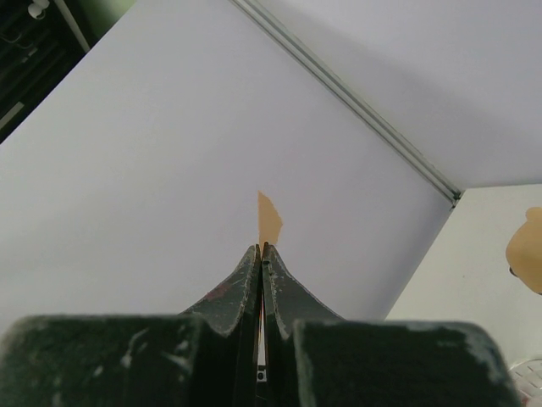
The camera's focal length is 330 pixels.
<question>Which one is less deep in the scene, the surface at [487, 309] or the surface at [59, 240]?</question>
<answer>the surface at [487, 309]</answer>
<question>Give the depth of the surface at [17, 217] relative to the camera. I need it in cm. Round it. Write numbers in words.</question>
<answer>sixty-nine centimetres</answer>
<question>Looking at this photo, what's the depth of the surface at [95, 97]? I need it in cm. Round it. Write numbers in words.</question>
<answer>seventy-three centimetres</answer>
